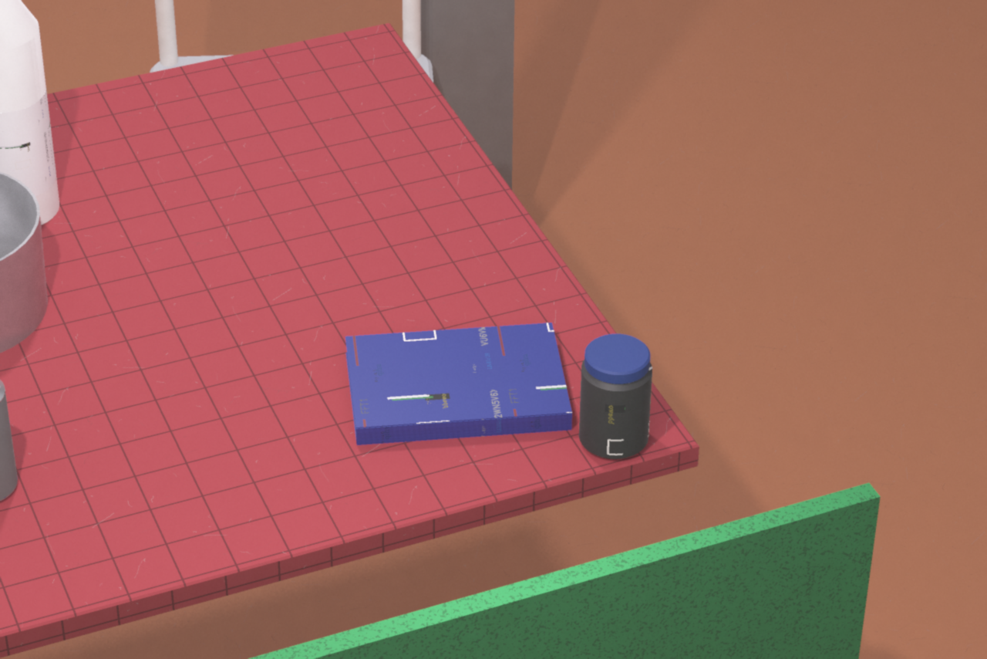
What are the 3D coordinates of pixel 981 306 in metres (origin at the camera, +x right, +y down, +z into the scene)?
(0.815, -0.038, 4.308)

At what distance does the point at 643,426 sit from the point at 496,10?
164.5cm

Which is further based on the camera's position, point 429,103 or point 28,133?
point 429,103

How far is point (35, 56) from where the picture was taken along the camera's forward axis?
2.752 meters

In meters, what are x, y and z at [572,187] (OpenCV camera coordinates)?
(0.140, -0.251, 4.571)

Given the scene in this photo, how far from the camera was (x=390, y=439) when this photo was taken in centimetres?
257.6

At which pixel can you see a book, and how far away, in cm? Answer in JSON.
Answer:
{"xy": [456, 383], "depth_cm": 261.7}

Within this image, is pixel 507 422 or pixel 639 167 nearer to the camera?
pixel 507 422

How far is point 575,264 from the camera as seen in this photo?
14.411 feet

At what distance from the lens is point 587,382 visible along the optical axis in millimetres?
2513

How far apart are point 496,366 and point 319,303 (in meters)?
0.232

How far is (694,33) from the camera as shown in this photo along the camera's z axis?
4.985 meters

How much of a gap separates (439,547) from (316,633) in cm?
25.2

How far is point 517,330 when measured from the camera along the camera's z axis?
268.7cm

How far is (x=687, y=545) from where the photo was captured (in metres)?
2.192

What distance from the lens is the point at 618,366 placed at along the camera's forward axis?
2499 mm

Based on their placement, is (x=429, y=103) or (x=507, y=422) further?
(x=429, y=103)

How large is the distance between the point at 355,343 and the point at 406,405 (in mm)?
114
